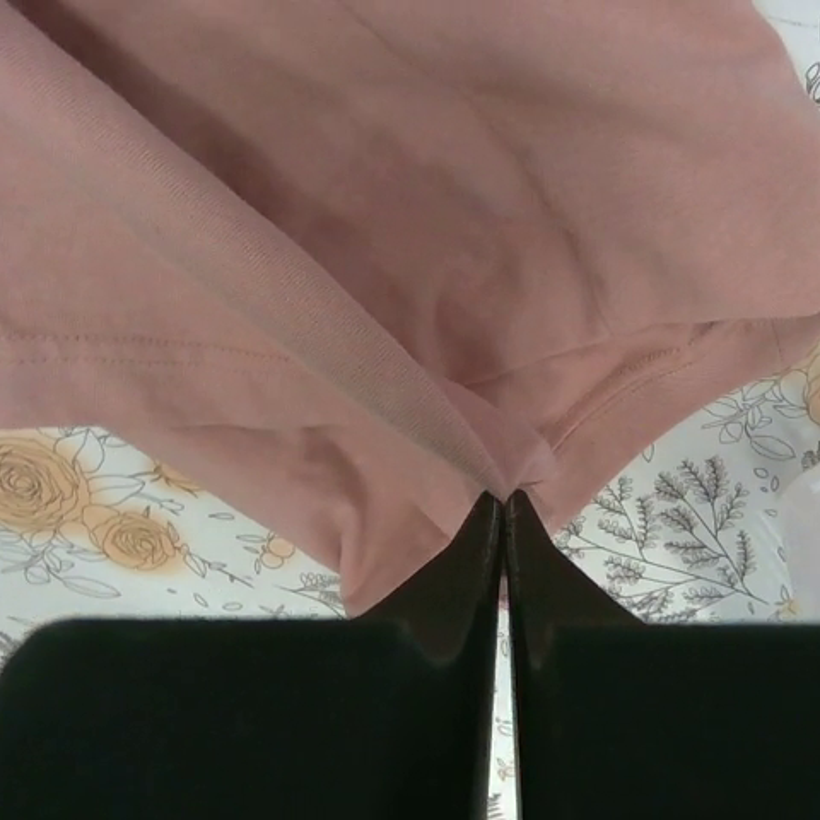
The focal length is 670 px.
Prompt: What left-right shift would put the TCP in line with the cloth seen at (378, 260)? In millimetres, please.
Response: left by 38 millimetres

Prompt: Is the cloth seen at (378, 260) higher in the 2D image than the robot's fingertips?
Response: yes

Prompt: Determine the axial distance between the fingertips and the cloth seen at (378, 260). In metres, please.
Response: 0.083 metres

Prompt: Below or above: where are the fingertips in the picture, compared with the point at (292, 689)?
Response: above

